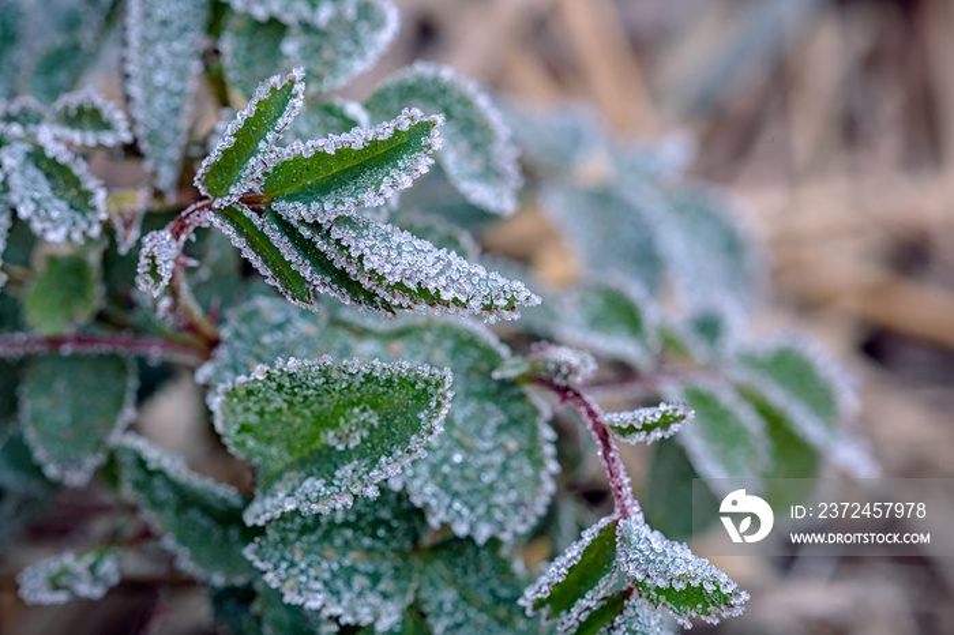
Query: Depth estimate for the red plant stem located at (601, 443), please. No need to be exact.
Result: Close to 134 millimetres.
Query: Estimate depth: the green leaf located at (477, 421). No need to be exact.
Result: Around 151 millimetres.
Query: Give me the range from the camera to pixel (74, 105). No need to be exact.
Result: 153 millimetres or so.
